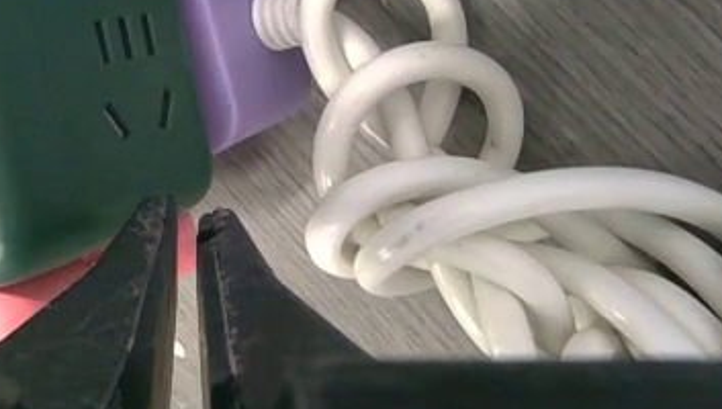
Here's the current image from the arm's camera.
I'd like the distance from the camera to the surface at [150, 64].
15.9 cm.
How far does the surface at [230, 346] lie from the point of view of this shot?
8.6 cm.
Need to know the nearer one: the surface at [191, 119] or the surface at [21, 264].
The surface at [21, 264].
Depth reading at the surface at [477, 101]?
18.8 cm.
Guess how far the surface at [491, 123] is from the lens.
17.9 cm.
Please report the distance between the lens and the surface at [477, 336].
16.4 cm.
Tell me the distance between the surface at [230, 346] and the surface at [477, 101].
11.4 cm.
